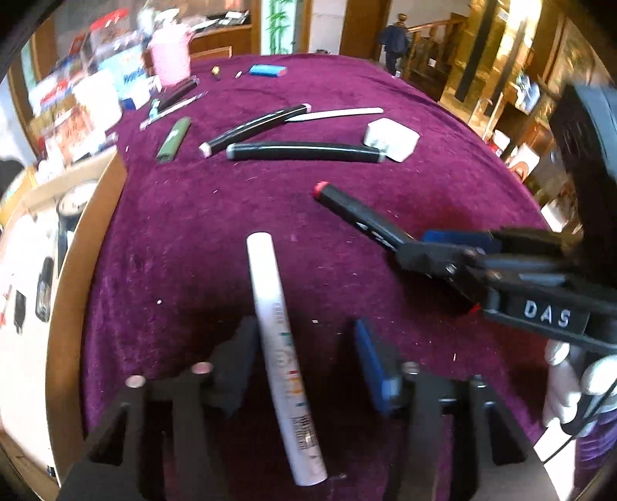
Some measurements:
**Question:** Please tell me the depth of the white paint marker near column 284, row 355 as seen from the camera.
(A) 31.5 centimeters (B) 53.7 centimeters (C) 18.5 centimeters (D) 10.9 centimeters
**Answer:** (D)

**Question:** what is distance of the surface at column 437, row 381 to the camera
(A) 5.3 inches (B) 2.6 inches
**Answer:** (B)

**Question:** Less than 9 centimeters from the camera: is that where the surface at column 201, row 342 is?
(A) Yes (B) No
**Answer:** (B)

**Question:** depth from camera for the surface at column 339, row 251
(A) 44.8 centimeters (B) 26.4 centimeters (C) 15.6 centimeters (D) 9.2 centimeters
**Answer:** (C)

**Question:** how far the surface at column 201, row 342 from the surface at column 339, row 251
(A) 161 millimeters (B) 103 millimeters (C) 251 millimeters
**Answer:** (B)

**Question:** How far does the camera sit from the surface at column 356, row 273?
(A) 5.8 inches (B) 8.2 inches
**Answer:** (A)

